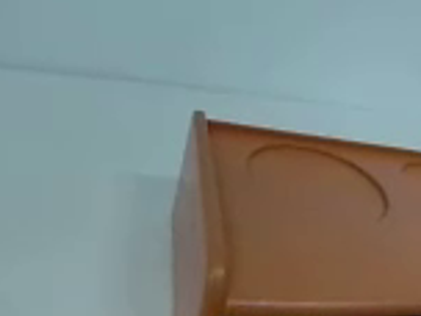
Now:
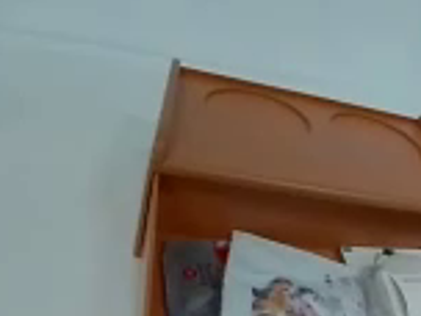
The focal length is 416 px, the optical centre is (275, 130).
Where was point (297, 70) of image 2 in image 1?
[310, 91]
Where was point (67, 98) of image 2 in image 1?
[48, 154]
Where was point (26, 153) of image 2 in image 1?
[0, 249]
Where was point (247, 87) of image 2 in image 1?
[292, 138]
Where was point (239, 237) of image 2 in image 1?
out of view
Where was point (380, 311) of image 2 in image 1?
out of view
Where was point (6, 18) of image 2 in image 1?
out of view
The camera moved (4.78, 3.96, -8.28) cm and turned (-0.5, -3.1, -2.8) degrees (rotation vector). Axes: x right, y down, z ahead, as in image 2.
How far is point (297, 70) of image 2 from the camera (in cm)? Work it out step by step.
Same point in image 1: (310, 91)
Lens distortion: small
Corrected for the turn = (310, 91) rotated by (0.5, 3.1, 2.8) degrees = (335, 89)
Shift in x = 335 - 297 = 38 px
Pixels from centre = 335 - 275 = 60 px
Depth = (focal length * move right - pixels from centre * move ahead) / shift = (416 * 4.78 - 60 * (-8.28)) / 38 = (1988.48 - (-496.8)) / 38 = 2485.28 / 38 = 65.4 cm
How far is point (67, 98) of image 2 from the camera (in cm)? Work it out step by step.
Same point in image 1: (48, 154)
Lens distortion: too large to triangulate
Depth ~ 39.5 cm
